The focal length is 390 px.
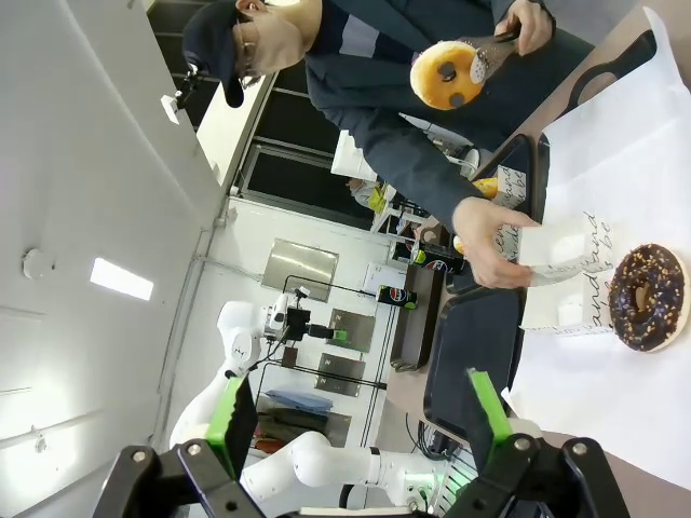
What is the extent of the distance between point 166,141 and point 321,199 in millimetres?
1925

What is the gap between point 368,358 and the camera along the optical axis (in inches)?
151.81

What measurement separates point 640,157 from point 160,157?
2578 mm

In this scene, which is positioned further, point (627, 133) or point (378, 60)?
point (378, 60)

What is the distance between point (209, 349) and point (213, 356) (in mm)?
82

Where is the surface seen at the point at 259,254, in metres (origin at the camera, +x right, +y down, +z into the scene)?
(-0.871, -0.126, 3.872)

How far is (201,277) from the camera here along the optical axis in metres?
3.758

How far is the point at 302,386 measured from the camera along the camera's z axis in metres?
3.738

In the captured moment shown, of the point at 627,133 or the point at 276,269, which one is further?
the point at 276,269

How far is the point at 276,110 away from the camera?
3927mm

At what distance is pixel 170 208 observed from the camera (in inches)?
105.88

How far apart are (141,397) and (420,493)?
2.703 meters

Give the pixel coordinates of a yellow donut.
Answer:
(448, 73)

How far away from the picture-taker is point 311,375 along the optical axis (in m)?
3.767

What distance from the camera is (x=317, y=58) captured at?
0.674 m

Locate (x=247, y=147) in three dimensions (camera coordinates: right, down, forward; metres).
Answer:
(-1.031, -1.251, 3.883)

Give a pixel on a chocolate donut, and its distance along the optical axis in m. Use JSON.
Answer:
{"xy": [646, 296], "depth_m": 0.275}

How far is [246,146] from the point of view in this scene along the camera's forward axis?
386.1 cm
